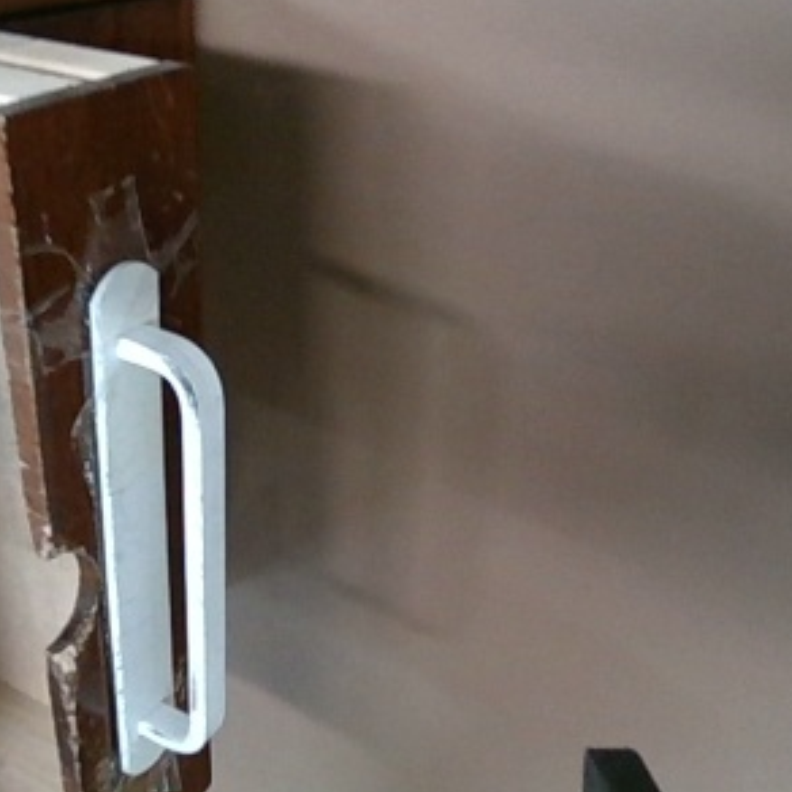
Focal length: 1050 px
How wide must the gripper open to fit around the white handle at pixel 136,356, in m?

about 0.041 meters

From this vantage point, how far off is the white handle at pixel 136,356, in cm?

about 32.0 centimeters

